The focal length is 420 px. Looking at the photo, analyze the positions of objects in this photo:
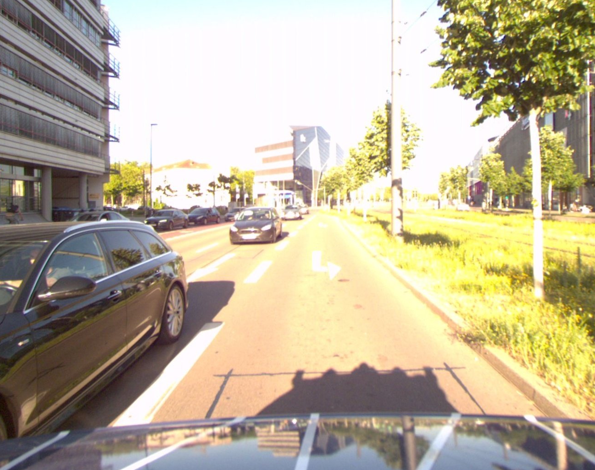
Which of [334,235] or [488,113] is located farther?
[334,235]

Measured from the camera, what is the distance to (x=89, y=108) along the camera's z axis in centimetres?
3474

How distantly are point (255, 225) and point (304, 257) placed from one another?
13.3 ft

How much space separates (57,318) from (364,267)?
8.17 meters

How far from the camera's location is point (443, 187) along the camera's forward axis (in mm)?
59378

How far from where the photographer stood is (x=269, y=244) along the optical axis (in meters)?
16.6

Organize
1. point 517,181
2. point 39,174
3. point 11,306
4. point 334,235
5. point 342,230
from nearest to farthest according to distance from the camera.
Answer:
point 11,306
point 334,235
point 342,230
point 39,174
point 517,181

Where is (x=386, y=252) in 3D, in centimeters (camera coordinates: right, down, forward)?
(258, 47, 1196)

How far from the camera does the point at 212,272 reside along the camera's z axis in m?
10.8

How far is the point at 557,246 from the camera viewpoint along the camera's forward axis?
1568 cm

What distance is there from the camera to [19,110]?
25.2 m

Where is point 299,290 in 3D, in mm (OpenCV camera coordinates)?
(75, 1043, 8172)

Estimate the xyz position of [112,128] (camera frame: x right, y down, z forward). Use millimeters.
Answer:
(-17585, -10300, 40245)

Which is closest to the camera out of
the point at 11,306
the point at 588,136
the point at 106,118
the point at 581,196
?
the point at 11,306

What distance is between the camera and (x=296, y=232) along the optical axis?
2355 cm

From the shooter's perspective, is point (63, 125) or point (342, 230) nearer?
point (342, 230)

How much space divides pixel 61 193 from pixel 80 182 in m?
6.41

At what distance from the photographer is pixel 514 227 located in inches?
985

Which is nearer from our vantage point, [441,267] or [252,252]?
[441,267]

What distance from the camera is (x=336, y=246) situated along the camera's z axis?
50.6 ft

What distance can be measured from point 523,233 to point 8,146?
28.4 metres

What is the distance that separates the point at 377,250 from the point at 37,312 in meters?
10.2

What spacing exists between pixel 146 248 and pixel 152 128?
111ft
